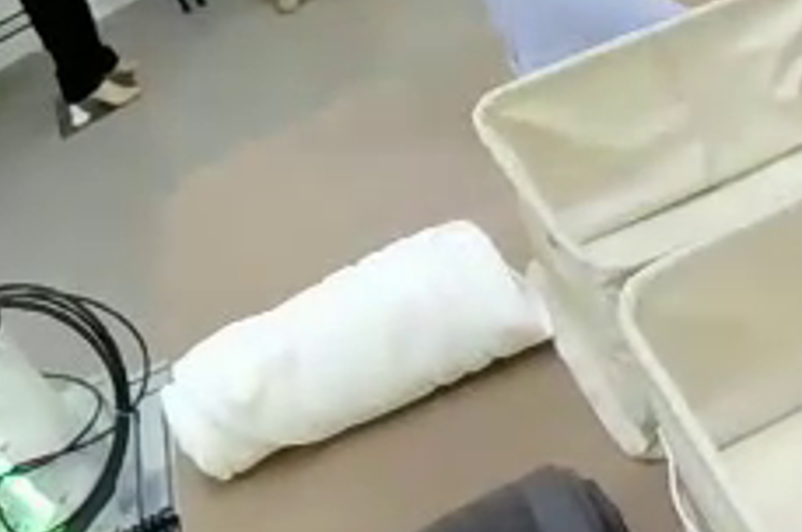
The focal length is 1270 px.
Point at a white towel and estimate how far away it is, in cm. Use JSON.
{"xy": [422, 313], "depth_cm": 76.5}
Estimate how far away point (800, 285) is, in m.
0.608
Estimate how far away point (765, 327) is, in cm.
61.4
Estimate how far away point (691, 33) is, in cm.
78.5
